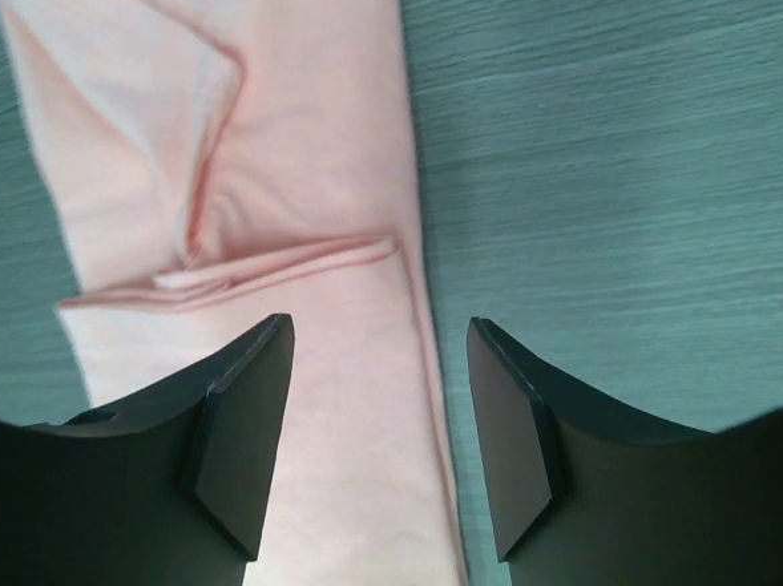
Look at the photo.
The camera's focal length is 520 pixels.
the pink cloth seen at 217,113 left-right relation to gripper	left
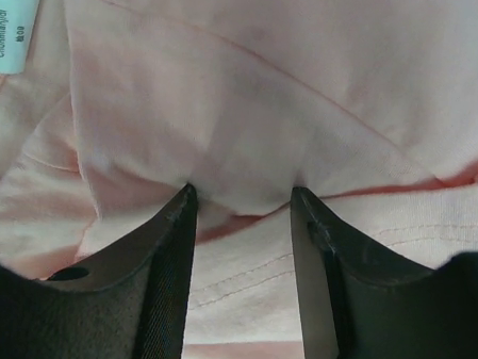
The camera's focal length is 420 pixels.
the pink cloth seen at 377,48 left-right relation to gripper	right
